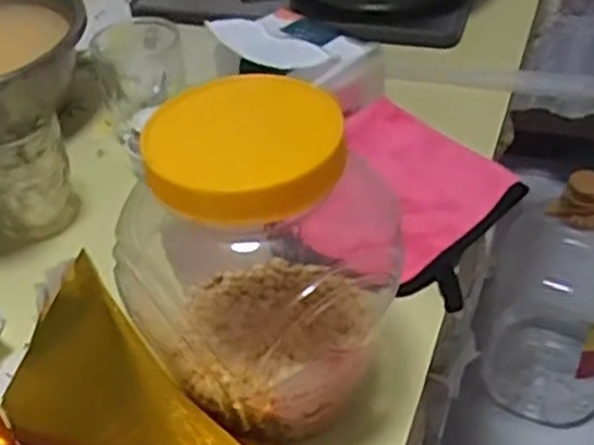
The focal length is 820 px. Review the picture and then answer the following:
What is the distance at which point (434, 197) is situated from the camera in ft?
1.99

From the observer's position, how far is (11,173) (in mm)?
584

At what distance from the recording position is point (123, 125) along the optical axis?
70.4 cm

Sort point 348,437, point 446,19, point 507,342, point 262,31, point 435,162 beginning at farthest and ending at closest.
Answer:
point 507,342 → point 446,19 → point 262,31 → point 435,162 → point 348,437

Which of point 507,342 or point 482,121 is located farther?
point 507,342

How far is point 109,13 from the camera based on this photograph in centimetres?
89.7

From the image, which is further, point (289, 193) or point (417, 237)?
point (417, 237)

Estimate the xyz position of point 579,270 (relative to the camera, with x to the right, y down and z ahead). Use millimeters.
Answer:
(343, 59, 1014)

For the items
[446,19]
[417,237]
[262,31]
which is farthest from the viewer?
[446,19]

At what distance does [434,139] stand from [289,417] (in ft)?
0.96

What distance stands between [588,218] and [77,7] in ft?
1.76

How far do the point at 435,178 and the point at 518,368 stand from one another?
0.54 meters

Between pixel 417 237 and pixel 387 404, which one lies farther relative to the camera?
pixel 417 237

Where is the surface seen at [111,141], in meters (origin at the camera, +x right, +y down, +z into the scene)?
(-0.160, -0.070, 0.701)

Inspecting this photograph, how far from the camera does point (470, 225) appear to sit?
56.9 centimetres

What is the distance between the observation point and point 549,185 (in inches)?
54.37

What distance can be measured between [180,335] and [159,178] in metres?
0.12

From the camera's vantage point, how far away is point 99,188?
2.139 feet

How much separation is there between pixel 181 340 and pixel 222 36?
0.31 metres

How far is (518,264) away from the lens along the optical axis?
1.05 m

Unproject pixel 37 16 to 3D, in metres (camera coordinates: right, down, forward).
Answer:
(-0.234, -0.186, 0.733)

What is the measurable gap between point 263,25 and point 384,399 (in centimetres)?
35.8

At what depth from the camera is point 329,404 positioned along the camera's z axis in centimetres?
44.8
